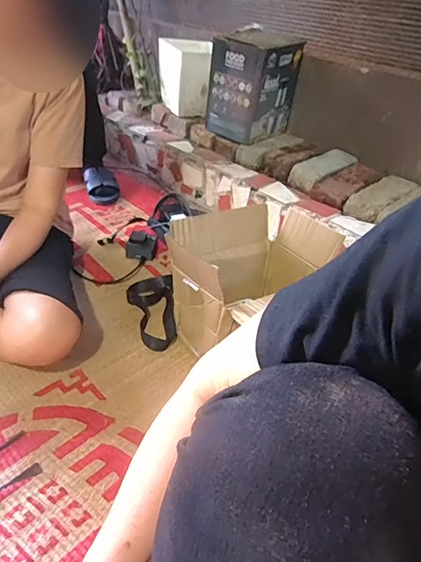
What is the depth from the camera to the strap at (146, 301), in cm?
86.1
